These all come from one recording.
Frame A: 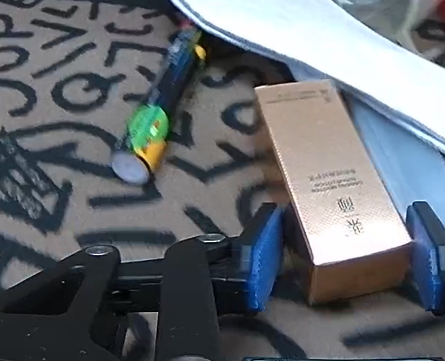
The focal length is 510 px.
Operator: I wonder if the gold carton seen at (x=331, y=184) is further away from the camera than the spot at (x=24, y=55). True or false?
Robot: False.
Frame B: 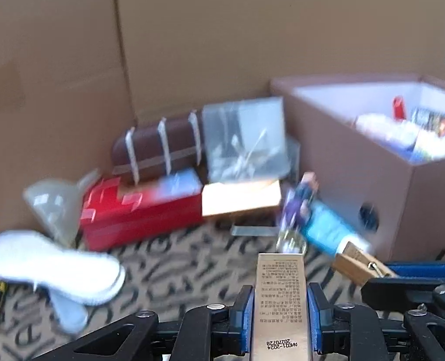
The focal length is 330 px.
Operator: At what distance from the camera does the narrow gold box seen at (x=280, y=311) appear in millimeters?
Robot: Somewhere near 121 mm.
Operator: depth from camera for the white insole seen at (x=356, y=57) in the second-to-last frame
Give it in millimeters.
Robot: Around 224 mm.
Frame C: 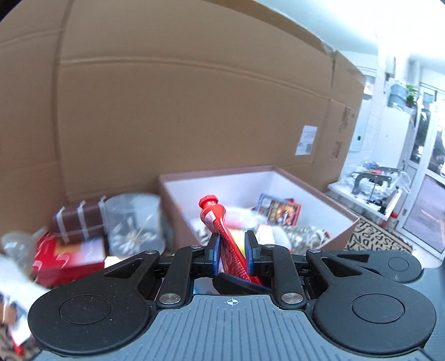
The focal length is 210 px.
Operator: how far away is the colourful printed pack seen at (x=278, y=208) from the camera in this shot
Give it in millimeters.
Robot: It's 425 mm away.
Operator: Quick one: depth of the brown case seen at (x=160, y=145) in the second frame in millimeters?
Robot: About 377 mm from the camera.
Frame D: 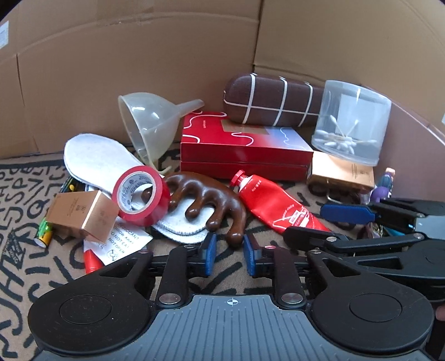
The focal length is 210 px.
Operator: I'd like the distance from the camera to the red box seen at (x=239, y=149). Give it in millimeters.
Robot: The camera is 201 mm from the red box seen at (x=239, y=149).
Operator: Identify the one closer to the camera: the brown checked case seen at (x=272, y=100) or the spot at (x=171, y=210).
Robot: I'd say the spot at (x=171, y=210).
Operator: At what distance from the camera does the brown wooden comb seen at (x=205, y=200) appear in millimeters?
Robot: The depth is 183 mm.
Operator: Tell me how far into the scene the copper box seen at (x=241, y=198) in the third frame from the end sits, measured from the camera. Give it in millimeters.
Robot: The copper box seen at (x=241, y=198) in the third frame from the end sits about 345 mm away.
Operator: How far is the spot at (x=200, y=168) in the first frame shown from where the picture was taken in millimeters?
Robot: It's 198 mm away.
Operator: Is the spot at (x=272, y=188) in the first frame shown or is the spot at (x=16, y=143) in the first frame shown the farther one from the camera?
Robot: Farther: the spot at (x=16, y=143) in the first frame shown
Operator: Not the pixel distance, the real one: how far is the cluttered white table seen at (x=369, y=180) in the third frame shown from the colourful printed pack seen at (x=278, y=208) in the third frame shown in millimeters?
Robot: Straight line: 593 mm.
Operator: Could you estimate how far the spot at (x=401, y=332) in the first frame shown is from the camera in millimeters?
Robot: Around 148 mm.
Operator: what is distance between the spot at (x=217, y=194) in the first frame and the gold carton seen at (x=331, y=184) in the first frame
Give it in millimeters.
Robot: ~56 mm
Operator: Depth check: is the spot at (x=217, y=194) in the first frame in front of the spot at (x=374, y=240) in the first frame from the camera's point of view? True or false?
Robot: False.
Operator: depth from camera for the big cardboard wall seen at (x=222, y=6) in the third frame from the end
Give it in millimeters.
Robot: Looks like 364 mm.
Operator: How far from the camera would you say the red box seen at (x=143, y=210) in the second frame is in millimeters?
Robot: Estimated at 346 mm.
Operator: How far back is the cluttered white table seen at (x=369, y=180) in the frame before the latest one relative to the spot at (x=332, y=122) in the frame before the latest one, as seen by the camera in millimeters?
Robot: By about 114 mm.
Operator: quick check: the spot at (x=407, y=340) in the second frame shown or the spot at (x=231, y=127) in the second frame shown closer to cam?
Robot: I'd say the spot at (x=407, y=340) in the second frame shown.
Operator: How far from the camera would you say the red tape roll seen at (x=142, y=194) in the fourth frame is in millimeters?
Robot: 167 mm or so.
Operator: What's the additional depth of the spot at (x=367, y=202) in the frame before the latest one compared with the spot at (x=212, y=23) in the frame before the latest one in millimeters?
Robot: Looks like 430 mm.
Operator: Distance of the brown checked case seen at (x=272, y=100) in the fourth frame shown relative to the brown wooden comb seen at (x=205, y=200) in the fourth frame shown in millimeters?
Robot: The distance is about 137 mm.
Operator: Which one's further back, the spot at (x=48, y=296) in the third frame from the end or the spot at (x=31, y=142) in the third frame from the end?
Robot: The farther one is the spot at (x=31, y=142) in the third frame from the end.
